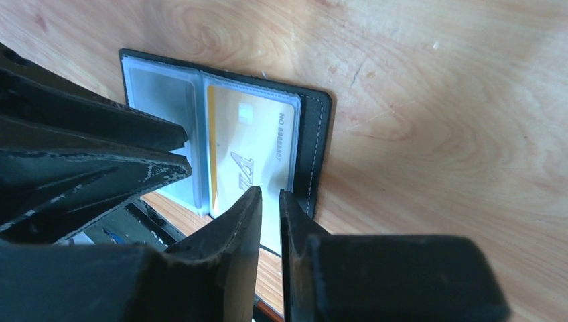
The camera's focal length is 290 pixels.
The depth of pixel x=388, y=202 is 5.1 inches.
From the lens, pixel x=463, y=210 is about 4.5 inches away.
The direct distance between pixel x=118, y=84 and pixel x=74, y=164 works out to 4.6 inches.
The distance from the camera to pixel x=74, y=164 is 4.8 inches.
Of pixel x=118, y=84 and pixel x=23, y=76, the camera is farther from pixel x=118, y=84.
The estimated depth of pixel x=29, y=223 from the camera is 5.1 inches.
